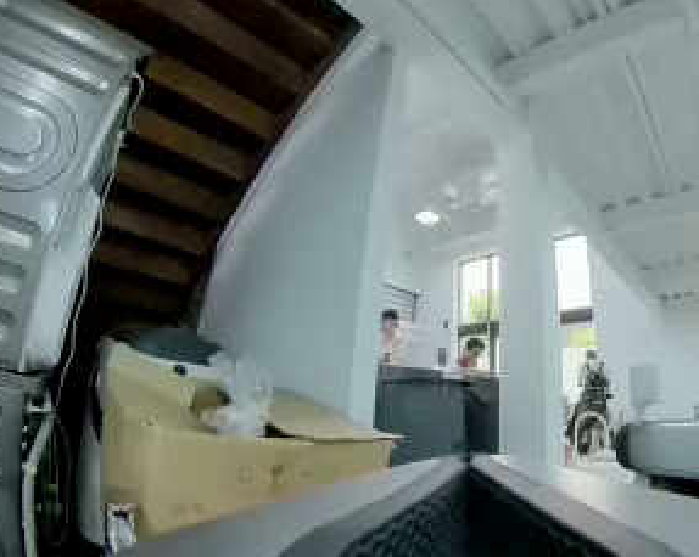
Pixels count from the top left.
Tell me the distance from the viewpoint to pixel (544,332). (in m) 1.50 meters
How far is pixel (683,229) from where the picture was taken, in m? 2.91 meters
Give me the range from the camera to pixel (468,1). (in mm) 1496 millimeters
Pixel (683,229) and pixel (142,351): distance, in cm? 471 centimeters
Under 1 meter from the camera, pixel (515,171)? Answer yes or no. no
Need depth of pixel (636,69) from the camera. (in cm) 151 centimeters
